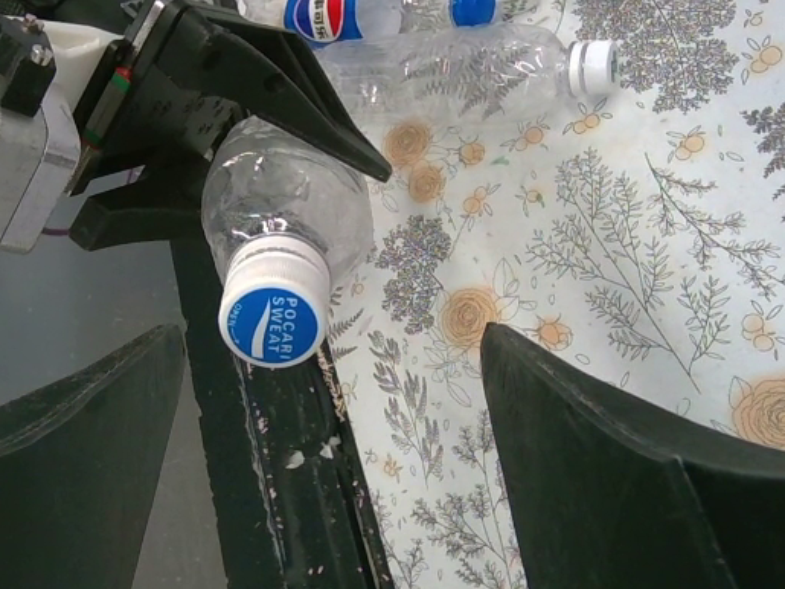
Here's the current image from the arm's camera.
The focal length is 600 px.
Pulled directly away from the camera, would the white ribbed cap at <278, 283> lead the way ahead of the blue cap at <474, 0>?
no
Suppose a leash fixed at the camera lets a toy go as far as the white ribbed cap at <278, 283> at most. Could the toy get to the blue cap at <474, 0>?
no
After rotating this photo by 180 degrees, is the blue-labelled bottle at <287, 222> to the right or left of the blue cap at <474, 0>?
right
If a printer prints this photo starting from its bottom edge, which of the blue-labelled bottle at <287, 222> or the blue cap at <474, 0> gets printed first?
the blue-labelled bottle
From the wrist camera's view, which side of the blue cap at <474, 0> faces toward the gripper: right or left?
left
